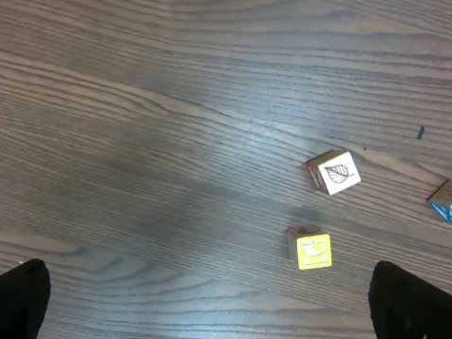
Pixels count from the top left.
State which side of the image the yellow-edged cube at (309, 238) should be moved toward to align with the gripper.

left

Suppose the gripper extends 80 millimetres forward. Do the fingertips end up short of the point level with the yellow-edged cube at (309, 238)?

yes

